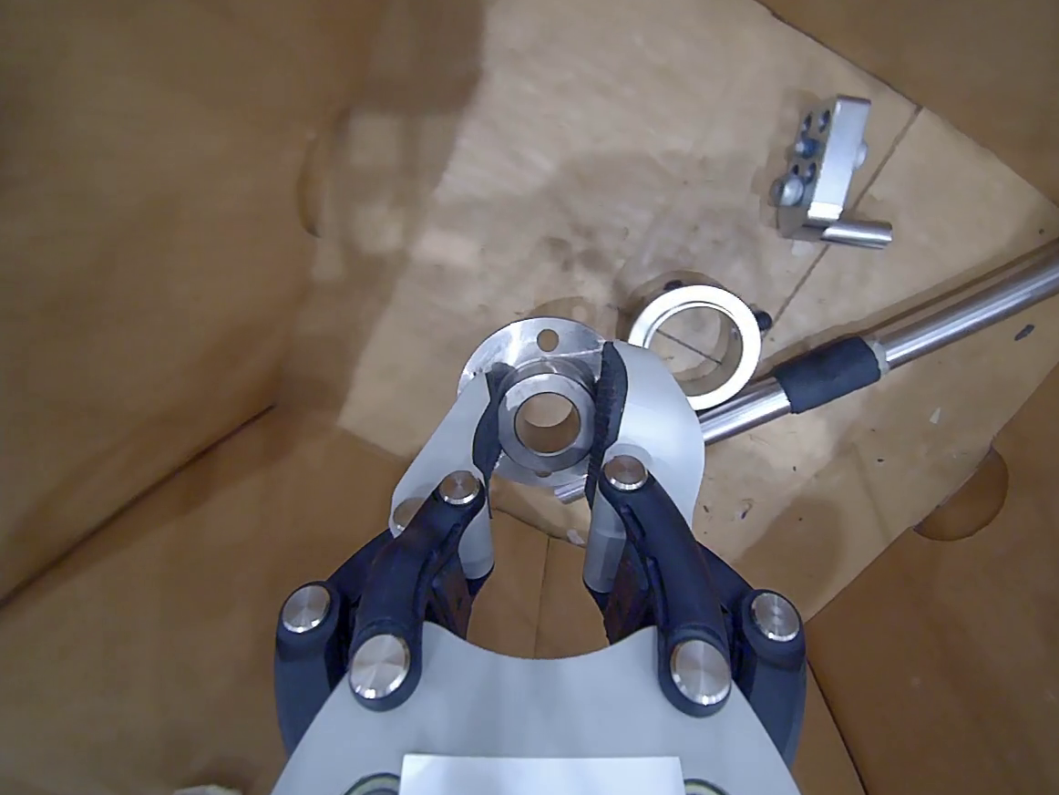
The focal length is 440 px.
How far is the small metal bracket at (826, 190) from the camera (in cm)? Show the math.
Real size ≈ 4.2 cm
Opposite edges: (813, 109), (835, 243)
Apparent size = sqrt((835 - 813)^2 + (243 - 109)^2) = 136 px
Distance from the camera = focal length * real size / apparent size = 440 * 4.2 / 136 = 13.6 cm
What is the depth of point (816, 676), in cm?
20.3
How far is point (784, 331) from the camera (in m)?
0.17
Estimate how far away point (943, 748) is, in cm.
14.0
